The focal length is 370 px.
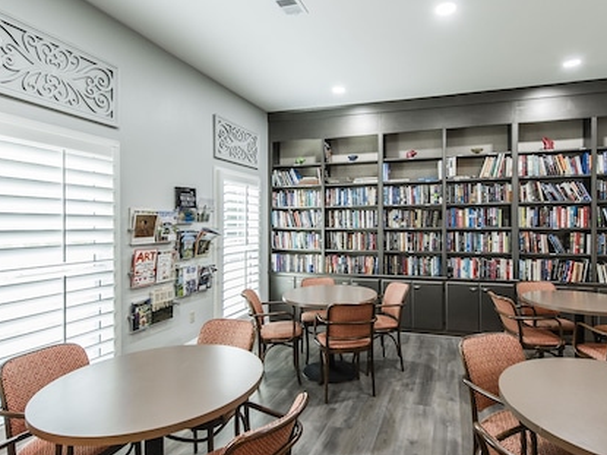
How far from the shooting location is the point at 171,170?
146 inches

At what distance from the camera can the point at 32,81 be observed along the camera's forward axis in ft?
8.39

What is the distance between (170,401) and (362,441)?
1505mm

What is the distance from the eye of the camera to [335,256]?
17.7ft

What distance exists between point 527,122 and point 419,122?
133 cm

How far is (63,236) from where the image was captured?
2.71m

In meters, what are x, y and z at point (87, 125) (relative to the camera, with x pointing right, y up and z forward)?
(-1.58, 0.76, 2.92)

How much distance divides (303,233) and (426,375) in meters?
2.73

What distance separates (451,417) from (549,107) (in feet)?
12.4

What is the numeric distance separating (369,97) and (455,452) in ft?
13.3

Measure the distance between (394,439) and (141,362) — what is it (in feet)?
5.60

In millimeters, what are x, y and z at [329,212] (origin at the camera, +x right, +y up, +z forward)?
(430, 221, 5515)

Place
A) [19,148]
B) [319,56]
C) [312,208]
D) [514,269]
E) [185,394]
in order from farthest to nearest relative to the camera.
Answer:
[312,208]
[514,269]
[319,56]
[19,148]
[185,394]

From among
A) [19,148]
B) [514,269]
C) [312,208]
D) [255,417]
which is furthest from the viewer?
[312,208]

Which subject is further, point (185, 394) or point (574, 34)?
point (574, 34)

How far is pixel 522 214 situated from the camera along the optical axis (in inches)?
173

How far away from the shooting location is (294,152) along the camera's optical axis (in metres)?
5.83

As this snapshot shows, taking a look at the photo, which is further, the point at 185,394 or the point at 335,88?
the point at 335,88

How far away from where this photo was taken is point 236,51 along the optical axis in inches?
142

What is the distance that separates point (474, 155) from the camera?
4.64 meters

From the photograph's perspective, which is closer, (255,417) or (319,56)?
(255,417)

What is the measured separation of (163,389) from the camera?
5.65ft

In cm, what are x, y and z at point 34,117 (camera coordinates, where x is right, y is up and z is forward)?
(-172, 71, 259)
